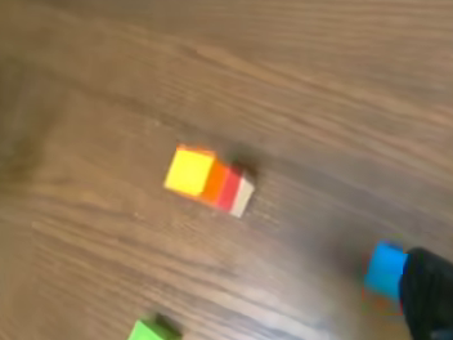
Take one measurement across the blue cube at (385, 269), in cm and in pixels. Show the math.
Real size ≈ 2.9 cm
Opposite edges: (381, 295), (390, 244)
Size in the image = √((390 - 381)² + (295 - 244)²) = 52 px
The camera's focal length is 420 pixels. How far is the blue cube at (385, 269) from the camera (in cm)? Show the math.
Distance from the camera = focal length × real size / size in the image = 420 × 2.9 / 52 = 23.4 cm
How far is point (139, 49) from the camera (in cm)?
41.7
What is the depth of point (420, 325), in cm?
9.0
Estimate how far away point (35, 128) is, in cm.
43.6
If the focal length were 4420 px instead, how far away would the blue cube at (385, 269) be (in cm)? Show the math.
Distance from the camera = focal length × real size / size in the image = 4420 × 2.9 / 52 = 246.5 cm
